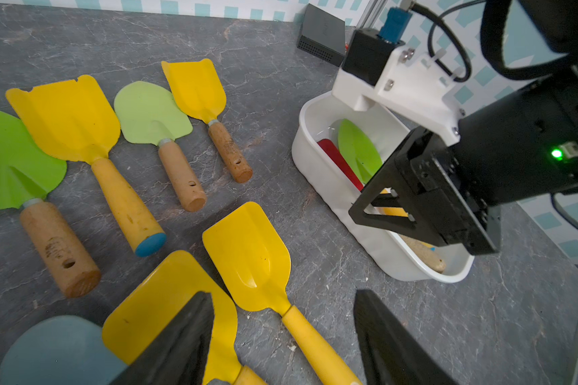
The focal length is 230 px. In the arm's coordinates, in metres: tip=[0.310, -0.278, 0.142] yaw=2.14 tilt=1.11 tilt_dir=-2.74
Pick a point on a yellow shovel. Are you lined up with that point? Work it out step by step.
Yellow shovel: at (247, 254)
Going straight down, the gripper lands at: (235, 326)
Error right in the image ≈ 0.005 m
Error up in the image ≈ 0.056 m
Image right, in the arm's axes = (cos(yaw), sin(yaw)) = (cos(2.14), sin(2.14)) = (-0.539, 0.842)
Image up, in the arm's axes = (-sin(yaw), cos(yaw)) = (-0.842, -0.539)
Move = error right × image right + error up × image up = 0.005 × (-0.539, 0.842) + 0.056 × (-0.842, -0.539) = (-0.050, -0.026) m
New position = tip + move = (0.310, -0.278) + (-0.050, -0.026) = (0.260, -0.304) m
Length of the move = √((-0.050)² + (-0.026)²) = 0.056 m
Lined up (within 0.02 m)? 0.056 ≥ 0.02, so no
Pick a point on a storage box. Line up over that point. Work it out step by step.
Storage box: at (321, 190)
Going straight down, the gripper lands at: (235, 326)
Error right in the image ≈ 0.093 m
Error up in the image ≈ 0.139 m
Image right, in the arm's axes = (cos(yaw), sin(yaw)) = (cos(2.14), sin(2.14)) = (-0.539, 0.842)
Image up, in the arm's axes = (-sin(yaw), cos(yaw)) = (-0.842, -0.539)
Move = error right × image right + error up × image up = 0.093 × (-0.539, 0.842) + 0.139 × (-0.842, -0.539) = (-0.167, 0.003) m
New position = tip + move = (0.310, -0.278) + (-0.167, 0.003) = (0.143, -0.275) m
Length of the move = √((-0.167)² + 0.003²) = 0.167 m
Lined up already (within 0.02 m)? 0.167 ≥ 0.02, so no
